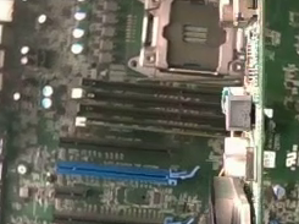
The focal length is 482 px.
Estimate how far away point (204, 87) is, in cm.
38.7
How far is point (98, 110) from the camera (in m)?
0.38
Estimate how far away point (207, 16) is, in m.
0.39
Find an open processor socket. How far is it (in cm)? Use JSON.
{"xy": [177, 36], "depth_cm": 38.6}
